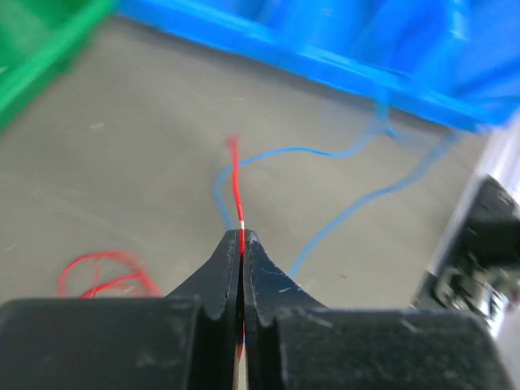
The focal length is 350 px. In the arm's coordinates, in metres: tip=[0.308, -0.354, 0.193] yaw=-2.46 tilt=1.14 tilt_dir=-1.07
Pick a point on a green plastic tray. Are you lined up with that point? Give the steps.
Green plastic tray: pixel (40, 22)
Where the gripper would land if lowered straight down: (173, 259)
Offset right in the image ≈ -0.125 m
Offset up in the image ≈ 0.195 m
Image right, in the arm's axes = (cos(yaw), sin(yaw)) = (cos(-2.46), sin(-2.46)) = (-0.777, -0.630)
Image up, in the arm's axes = (-sin(yaw), cos(yaw)) = (0.630, -0.777)
Move = offset right × image right + offset up × image up = -0.125 × (-0.777, -0.630) + 0.195 × (0.630, -0.777) = (0.220, -0.073) m
Target = tip + move = (0.308, -0.354) + (0.220, -0.073) = (0.528, -0.427) m
Length of the move = √(0.220² + (-0.073)²) = 0.232 m
Lined up (within 0.02 m)? 0.232 ≥ 0.02, so no
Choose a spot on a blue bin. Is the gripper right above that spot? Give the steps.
Blue bin: pixel (429, 47)
Where the gripper would land if lowered straight down: (173, 259)
Offset right in the image ≈ 0.235 m
Offset up in the image ≈ 0.211 m
Image right, in the arm's axes = (cos(yaw), sin(yaw)) = (cos(-2.46), sin(-2.46)) = (-0.777, -0.630)
Image up, in the arm's axes = (-sin(yaw), cos(yaw)) = (0.630, -0.777)
Move = offset right × image right + offset up × image up = 0.235 × (-0.777, -0.630) + 0.211 × (0.630, -0.777) = (-0.050, -0.312) m
Target = tip + move = (0.308, -0.354) + (-0.050, -0.312) = (0.258, -0.666) m
Length of the move = √((-0.050)² + (-0.312)²) = 0.316 m
Lined up (within 0.02 m)? 0.316 ≥ 0.02, so no
